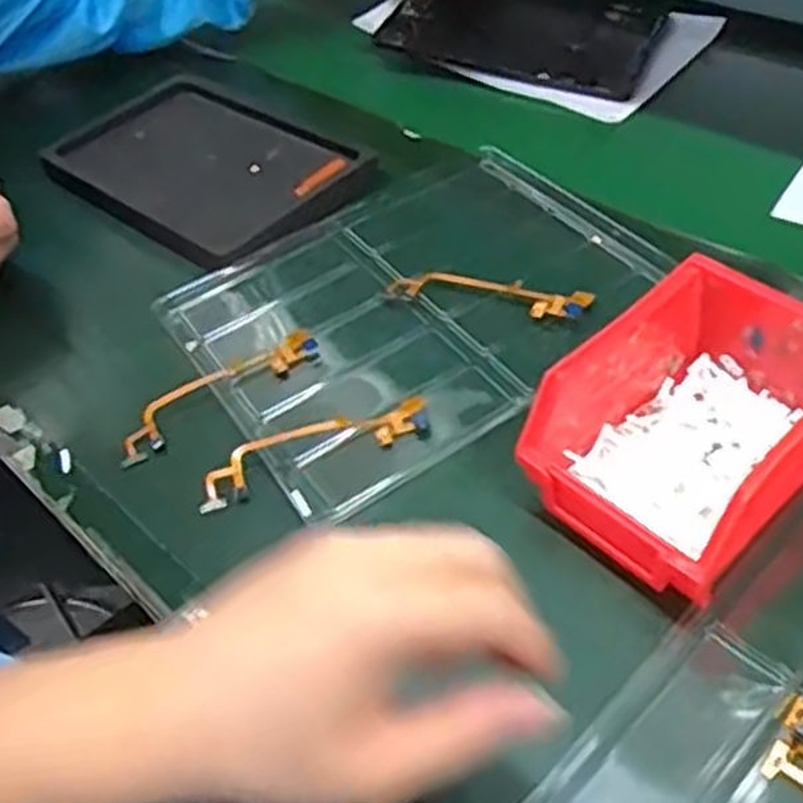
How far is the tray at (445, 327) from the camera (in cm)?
56.9
